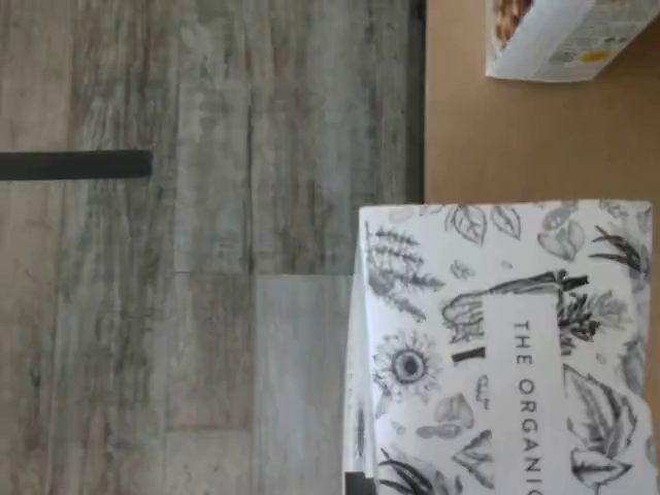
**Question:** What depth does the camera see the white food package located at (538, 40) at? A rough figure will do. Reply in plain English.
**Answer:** 29 centimeters from the camera.

